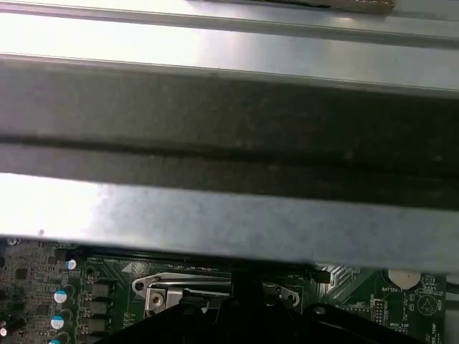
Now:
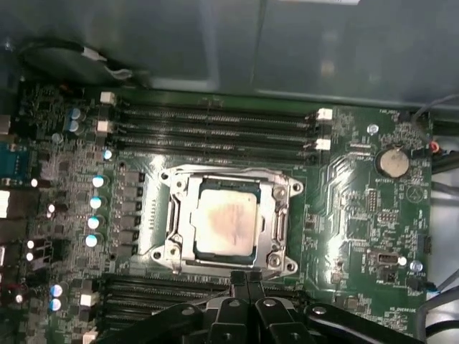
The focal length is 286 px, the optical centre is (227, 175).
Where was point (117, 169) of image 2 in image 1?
[85, 277]
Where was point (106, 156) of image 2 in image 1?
[70, 267]
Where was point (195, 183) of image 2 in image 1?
[174, 297]
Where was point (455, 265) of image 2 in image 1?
out of view
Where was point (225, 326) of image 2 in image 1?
on the gripper
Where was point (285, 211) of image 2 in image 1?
hidden
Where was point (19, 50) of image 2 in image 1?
out of view
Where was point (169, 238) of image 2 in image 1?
out of view
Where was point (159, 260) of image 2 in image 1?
out of view
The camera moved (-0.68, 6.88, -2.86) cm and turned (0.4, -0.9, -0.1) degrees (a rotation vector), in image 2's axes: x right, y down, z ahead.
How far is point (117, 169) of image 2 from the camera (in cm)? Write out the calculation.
Match in image 1: (85, 277)
Lens distortion: small
Without the rotation = (85, 277) rotated by (-0.4, 0.9, 0.1) degrees = (90, 278)
Disparity in y = 278 - 169 = 109 px
Pixels from centre = 278 - 175 = 103 px
Depth = (focal length · move down - pixels from centre · move ahead) / disparity = (286 · 6.88 - 103 · (-2.86)) / 109 = (1967.68 - (-294.58)) / 109 = 2262.26 / 109 = 20.8 cm
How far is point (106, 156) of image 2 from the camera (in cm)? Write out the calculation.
Match in image 1: (70, 267)
Lens distortion: small
Without the rotation = (70, 267) rotated by (-0.4, 0.9, 0.1) degrees = (75, 268)
Disparity in y = 268 - 156 = 112 px
Pixels from centre = 268 - 175 = 93 px
Depth = (focal length · move down - pixels from centre · move ahead) / disparity = (286 · 6.88 - 93 · (-2.86)) / 112 = (1967.68 - (-265.98)) / 112 = 2233.66 / 112 = 19.9 cm
